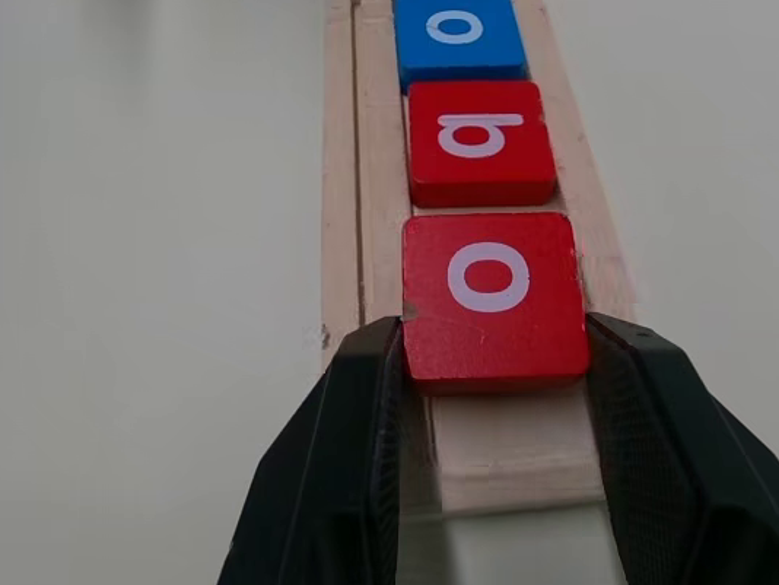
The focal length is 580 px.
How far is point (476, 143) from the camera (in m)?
0.13
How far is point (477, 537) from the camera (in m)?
0.10
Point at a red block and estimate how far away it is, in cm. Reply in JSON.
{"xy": [492, 291], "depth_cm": 9.6}
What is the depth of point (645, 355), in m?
0.08
